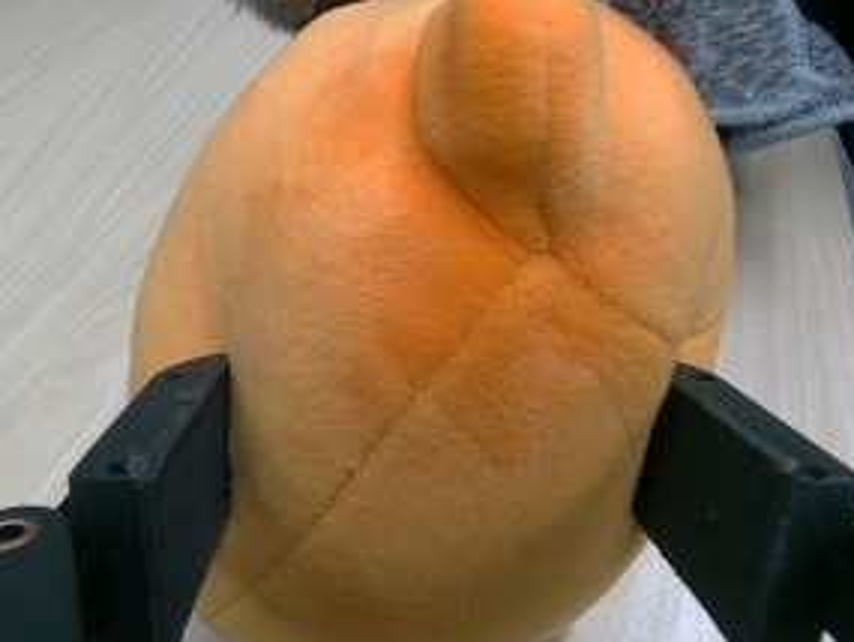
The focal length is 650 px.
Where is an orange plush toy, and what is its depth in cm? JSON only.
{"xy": [441, 343], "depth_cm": 7.7}
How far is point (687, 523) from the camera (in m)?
0.084
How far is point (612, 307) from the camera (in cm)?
7.6
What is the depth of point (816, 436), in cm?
18.1
